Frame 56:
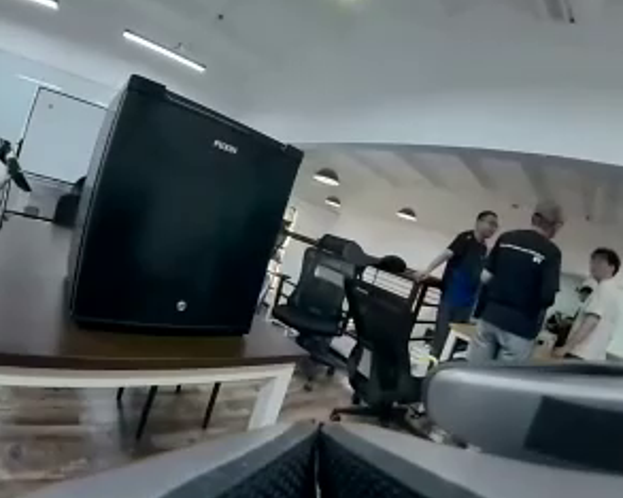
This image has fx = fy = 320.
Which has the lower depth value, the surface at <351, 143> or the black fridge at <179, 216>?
The black fridge at <179, 216>
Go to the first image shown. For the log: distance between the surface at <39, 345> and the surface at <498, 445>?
25.3 inches
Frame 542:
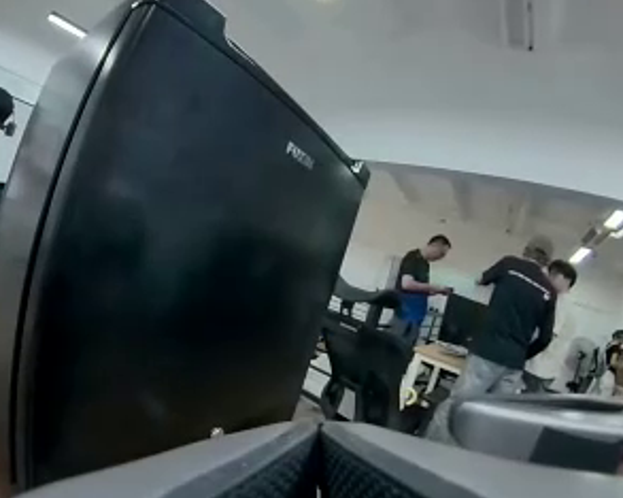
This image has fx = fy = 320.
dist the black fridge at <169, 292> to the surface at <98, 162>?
4.8 inches
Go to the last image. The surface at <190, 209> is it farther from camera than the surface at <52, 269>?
Yes
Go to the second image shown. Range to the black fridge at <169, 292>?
10.5 inches
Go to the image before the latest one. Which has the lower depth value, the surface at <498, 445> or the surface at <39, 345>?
The surface at <498, 445>
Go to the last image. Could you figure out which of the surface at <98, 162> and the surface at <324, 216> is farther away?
The surface at <324, 216>
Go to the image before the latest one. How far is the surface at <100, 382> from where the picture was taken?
20.1 inches
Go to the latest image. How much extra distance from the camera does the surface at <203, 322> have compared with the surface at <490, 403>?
7.4 inches
